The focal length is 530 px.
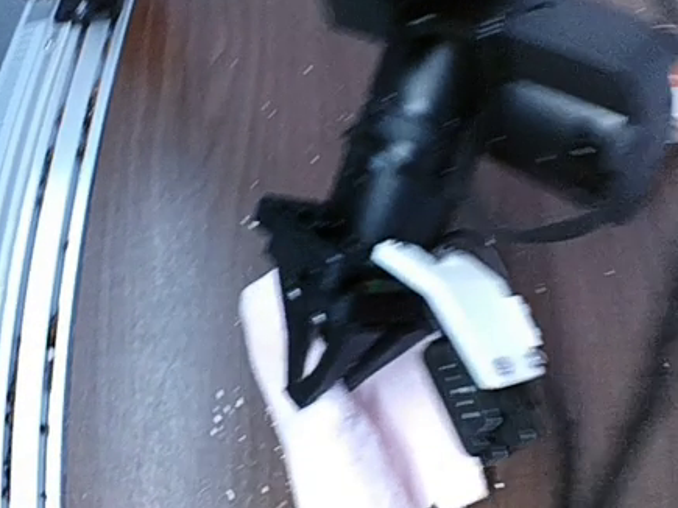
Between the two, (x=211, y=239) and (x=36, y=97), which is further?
(x=36, y=97)

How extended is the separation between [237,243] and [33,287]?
154mm

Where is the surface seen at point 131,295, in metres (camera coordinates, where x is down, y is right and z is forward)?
(0.027, -0.138, 0.334)

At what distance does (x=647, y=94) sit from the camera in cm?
14.1

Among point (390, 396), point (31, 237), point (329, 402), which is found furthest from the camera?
point (31, 237)

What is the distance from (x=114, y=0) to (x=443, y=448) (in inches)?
18.97

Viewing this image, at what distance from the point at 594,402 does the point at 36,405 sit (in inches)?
14.51

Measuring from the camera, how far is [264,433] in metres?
0.302

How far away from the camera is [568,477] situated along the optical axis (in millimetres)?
291

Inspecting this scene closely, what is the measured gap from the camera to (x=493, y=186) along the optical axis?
369 mm

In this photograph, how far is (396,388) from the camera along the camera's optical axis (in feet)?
0.974

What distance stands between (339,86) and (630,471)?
0.350m

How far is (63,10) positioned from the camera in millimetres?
431

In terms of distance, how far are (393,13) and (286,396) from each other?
0.193 m

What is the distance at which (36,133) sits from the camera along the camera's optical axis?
0.384m

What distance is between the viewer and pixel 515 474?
0.961ft

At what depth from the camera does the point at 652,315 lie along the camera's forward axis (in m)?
0.332

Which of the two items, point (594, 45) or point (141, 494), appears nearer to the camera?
point (594, 45)

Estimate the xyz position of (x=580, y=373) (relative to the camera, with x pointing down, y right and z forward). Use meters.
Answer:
(0.077, 0.159, 0.317)

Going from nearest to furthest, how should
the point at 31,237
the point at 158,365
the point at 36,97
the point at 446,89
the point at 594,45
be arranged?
the point at 594,45
the point at 446,89
the point at 158,365
the point at 31,237
the point at 36,97

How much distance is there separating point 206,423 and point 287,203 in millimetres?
151

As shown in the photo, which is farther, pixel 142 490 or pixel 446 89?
pixel 142 490

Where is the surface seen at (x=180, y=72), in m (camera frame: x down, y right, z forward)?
(-0.152, -0.130, 0.408)
